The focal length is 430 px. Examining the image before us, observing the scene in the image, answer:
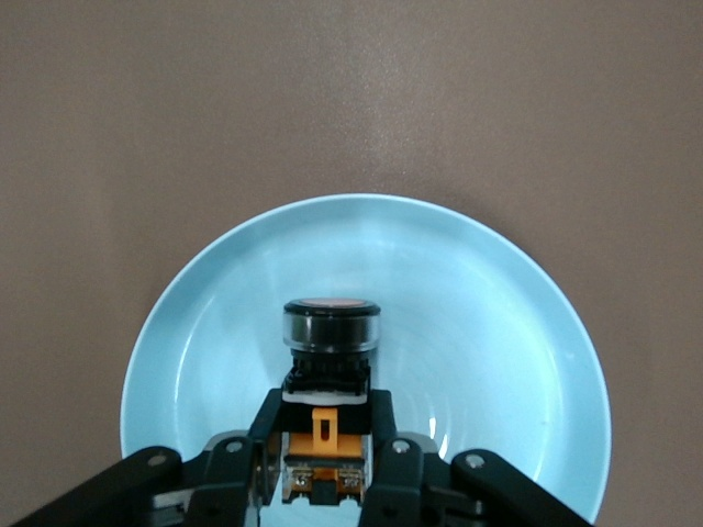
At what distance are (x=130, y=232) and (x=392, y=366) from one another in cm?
12.2

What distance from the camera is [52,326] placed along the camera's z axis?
0.593 ft

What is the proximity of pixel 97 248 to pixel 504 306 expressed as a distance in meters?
0.17

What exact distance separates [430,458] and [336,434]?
1.34 inches

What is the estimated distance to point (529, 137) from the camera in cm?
16.8

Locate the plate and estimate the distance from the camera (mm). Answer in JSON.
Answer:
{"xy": [494, 328], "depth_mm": 168}

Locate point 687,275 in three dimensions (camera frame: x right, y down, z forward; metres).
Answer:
(0.134, 0.003, 0.170)

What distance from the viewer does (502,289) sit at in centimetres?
16.4

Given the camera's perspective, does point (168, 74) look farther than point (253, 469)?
Yes

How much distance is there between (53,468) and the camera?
0.609 ft

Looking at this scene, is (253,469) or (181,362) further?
(181,362)

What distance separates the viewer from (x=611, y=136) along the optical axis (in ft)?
0.55

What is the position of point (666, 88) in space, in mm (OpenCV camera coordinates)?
(121, -70, 165)

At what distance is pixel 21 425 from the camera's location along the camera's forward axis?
0.606ft

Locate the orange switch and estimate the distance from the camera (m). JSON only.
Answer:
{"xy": [331, 328], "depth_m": 0.145}

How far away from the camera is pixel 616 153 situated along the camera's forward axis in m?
0.17

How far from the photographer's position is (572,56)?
0.541 feet

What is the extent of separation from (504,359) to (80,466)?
18.8 cm

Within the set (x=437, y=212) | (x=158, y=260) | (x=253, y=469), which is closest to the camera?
(x=253, y=469)
